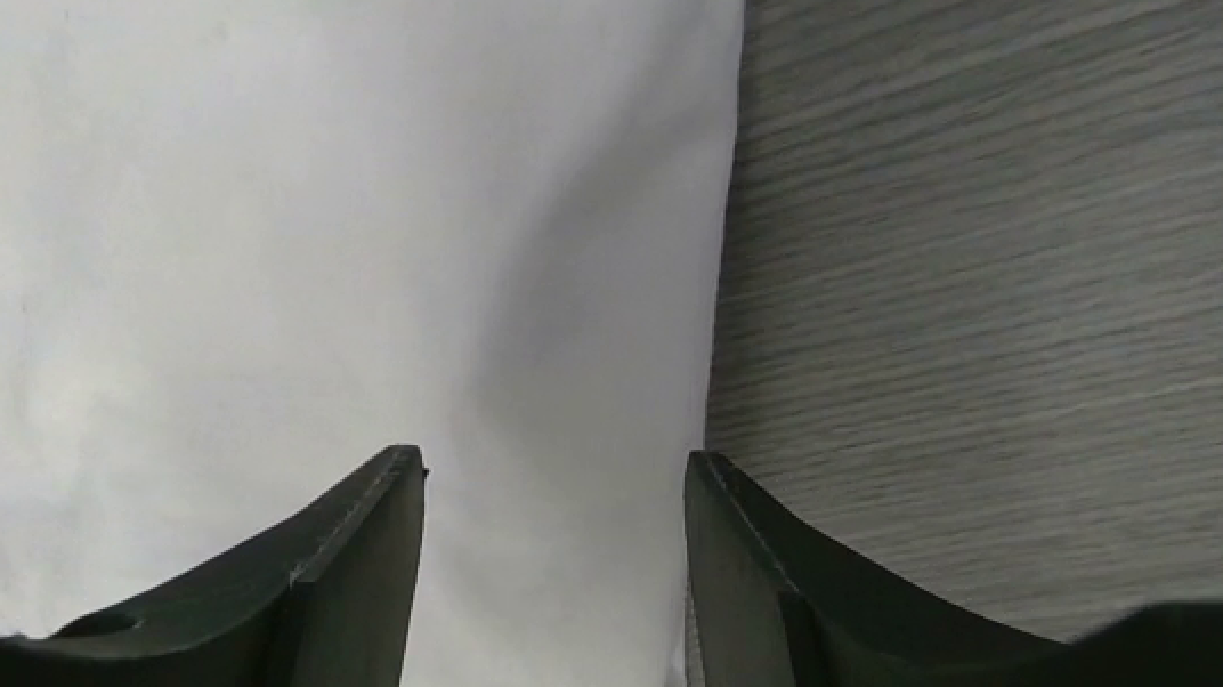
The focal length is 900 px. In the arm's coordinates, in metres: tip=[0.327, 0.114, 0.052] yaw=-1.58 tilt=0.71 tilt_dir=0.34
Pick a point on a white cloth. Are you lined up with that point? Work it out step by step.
White cloth: at (277, 147)
Where the gripper would land, going straight down: (597, 421)
Gap right in the picture ≈ -0.063 m
Gap up in the picture ≈ 0.053 m
Picture right, in the arm's axes = (cos(yaw), sin(yaw)) = (cos(-1.58), sin(-1.58)) = (-0.009, -1.000)
Picture up, in the arm's axes = (-sin(yaw), cos(yaw)) = (1.000, -0.009)
Move = gap right × picture right + gap up × picture up = -0.063 × (-0.009, -1.000) + 0.053 × (1.000, -0.009) = (0.054, 0.063) m
Target = tip + move = (0.327, 0.114) + (0.054, 0.063) = (0.381, 0.177) m
Length of the move = √(0.054² + 0.063²) = 0.083 m
Lined up (within 0.02 m)? 0.083 ≥ 0.02, so no
